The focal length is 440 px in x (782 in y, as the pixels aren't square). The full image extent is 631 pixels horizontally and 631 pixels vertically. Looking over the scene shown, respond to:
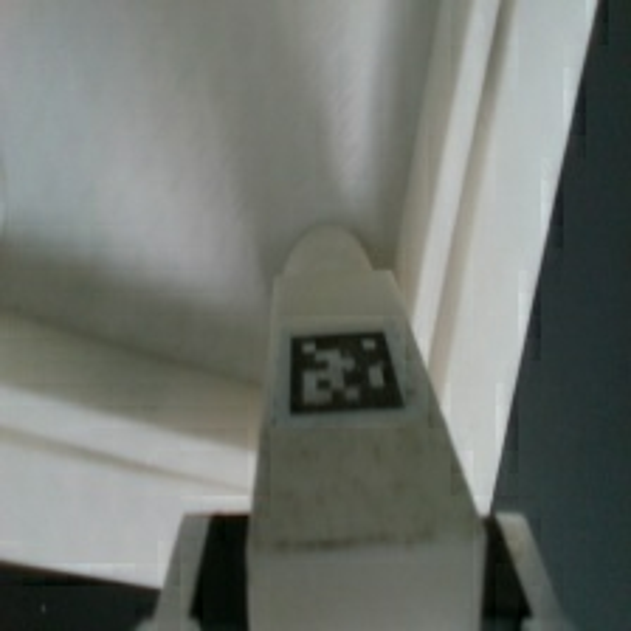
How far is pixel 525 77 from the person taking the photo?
11.2 centimetres

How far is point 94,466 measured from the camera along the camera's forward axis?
122 mm

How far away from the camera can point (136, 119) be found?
0.131 metres

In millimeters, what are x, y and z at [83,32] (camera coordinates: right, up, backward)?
(-66, 44, -125)

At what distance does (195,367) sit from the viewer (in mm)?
146

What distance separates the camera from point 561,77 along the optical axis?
11.2 centimetres

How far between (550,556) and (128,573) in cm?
15.4

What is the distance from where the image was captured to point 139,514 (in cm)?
12.6

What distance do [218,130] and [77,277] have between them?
0.166 ft

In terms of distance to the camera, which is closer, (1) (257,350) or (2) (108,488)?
(2) (108,488)

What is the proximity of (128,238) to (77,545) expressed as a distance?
5.2 centimetres

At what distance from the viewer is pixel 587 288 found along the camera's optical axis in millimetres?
157

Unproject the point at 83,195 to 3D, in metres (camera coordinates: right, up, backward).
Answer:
(-0.071, 0.019, -0.133)

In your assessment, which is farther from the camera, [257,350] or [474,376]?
[257,350]

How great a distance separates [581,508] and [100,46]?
0.624 ft

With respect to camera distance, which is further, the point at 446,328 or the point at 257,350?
the point at 257,350

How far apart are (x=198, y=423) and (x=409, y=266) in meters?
0.066

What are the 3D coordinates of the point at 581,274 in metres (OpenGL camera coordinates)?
(0.091, 0.007, -0.155)

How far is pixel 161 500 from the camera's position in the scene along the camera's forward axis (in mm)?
125

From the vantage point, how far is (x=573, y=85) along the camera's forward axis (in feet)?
0.372

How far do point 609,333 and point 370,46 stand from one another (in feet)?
0.346
